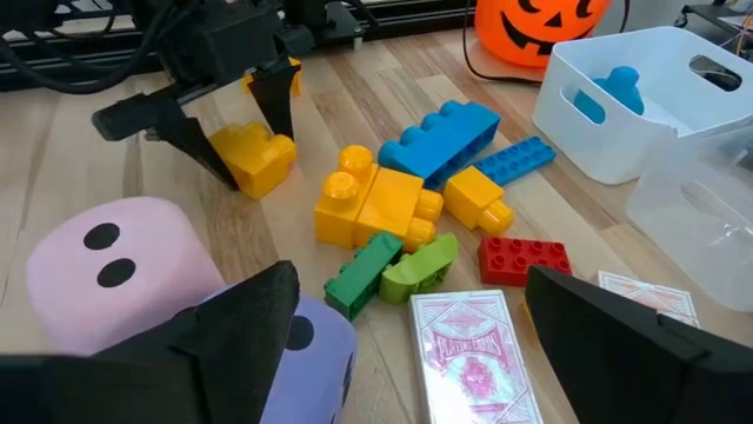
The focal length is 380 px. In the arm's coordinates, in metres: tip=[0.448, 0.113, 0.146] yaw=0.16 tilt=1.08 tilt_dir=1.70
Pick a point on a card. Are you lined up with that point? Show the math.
Card: pixel (468, 358)
Spot straight below the gripper: (381, 420)
Offset right in the image ≈ 0.054 m
Offset up in the image ≈ 0.031 m
Image right, in the arm's axes = (cos(yaw), sin(yaw)) = (cos(0.16), sin(0.16)) = (0.987, 0.159)
Image up, in the arm's axes = (-sin(yaw), cos(yaw)) = (-0.159, 0.987)
Move = offset right × image right + offset up × image up = 0.054 × (0.987, 0.159) + 0.031 × (-0.159, 0.987) = (0.048, 0.039) m
Goal = tip + move = (0.448, 0.113) + (0.048, 0.039) = (0.496, 0.152) m
Length of the move = √(0.048² + 0.039²) = 0.062 m
Lined up (within 0.02 m)? 0.062 ≥ 0.02, so no
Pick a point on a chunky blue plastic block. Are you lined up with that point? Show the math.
Chunky blue plastic block: pixel (435, 148)
Spot straight below the gripper: (381, 420)
Offset right in the image ≈ 0.047 m
Offset up in the image ≈ 0.212 m
Image right, in the arm's axes = (cos(yaw), sin(yaw)) = (cos(0.16), sin(0.16)) = (0.987, 0.159)
Image up, in the arm's axes = (-sin(yaw), cos(yaw)) = (-0.159, 0.987)
Move = offset right × image right + offset up × image up = 0.047 × (0.987, 0.159) + 0.212 × (-0.159, 0.987) = (0.013, 0.217) m
Goal = tip + move = (0.448, 0.113) + (0.013, 0.217) = (0.461, 0.330) m
Length of the move = √(0.013² + 0.217²) = 0.217 m
Lined up (within 0.02 m)? 0.217 ≥ 0.02, so no
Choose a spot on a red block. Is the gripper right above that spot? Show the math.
Red block: pixel (508, 254)
Spot straight below the gripper: (381, 420)
Offset right in the image ≈ 0.096 m
Offset up in the image ≈ 0.109 m
Image right, in the arm's axes = (cos(yaw), sin(yaw)) = (cos(0.16), sin(0.16)) = (0.987, 0.159)
Image up, in the arm's axes = (-sin(yaw), cos(yaw)) = (-0.159, 0.987)
Move = offset right × image right + offset up × image up = 0.096 × (0.987, 0.159) + 0.109 × (-0.159, 0.987) = (0.077, 0.123) m
Goal = tip + move = (0.448, 0.113) + (0.077, 0.123) = (0.525, 0.236) m
Length of the move = √(0.077² + 0.123²) = 0.145 m
Lined up (within 0.02 m)? 0.145 ≥ 0.02, so no
